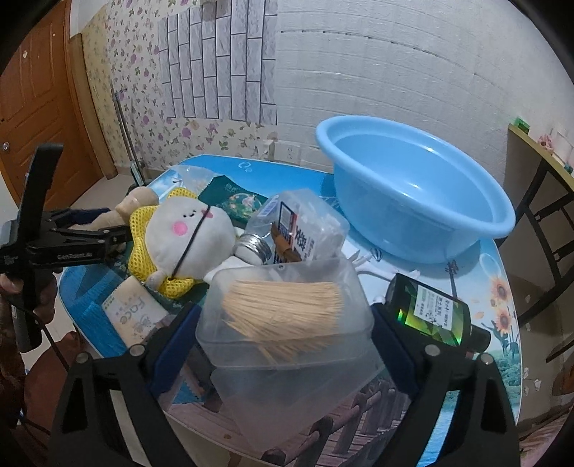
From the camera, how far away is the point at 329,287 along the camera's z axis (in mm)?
112

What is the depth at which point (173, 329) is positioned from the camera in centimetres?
8.0

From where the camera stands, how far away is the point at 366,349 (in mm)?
97

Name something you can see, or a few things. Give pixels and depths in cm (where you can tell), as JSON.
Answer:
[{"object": "table", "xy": [495, 287]}, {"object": "whole blue basin", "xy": [413, 194], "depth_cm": 13.1}, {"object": "yellow-hatted doll", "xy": [187, 237], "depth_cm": 15.2}]

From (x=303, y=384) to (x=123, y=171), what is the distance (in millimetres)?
2029

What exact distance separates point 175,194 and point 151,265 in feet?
0.256

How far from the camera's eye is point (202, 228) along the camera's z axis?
16.1 centimetres

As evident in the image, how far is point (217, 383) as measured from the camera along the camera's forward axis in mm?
128

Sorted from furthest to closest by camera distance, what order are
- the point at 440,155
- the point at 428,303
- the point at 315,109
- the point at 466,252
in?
1. the point at 315,109
2. the point at 440,155
3. the point at 466,252
4. the point at 428,303

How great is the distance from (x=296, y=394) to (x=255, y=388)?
0.029m

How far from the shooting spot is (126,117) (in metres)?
1.014

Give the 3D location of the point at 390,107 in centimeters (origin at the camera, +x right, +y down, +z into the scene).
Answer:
(35.6, -45.2, 58.2)

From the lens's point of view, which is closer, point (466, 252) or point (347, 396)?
point (347, 396)

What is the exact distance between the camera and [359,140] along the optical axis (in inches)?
11.07

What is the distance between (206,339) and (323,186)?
10.40 inches

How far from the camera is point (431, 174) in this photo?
0.279 metres

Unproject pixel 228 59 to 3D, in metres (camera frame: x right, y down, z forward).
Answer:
(-0.226, -0.725, 0.632)

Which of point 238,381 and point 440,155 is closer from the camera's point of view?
point 238,381
